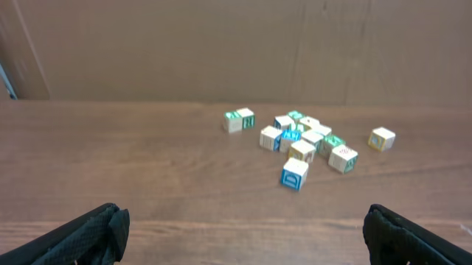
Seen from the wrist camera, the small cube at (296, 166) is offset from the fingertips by 8.6 cm to the right.
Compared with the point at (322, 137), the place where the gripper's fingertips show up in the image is lower.
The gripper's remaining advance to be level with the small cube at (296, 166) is 22.1 cm.
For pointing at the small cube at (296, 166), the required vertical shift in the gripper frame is down.
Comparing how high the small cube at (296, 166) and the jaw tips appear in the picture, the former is higher.
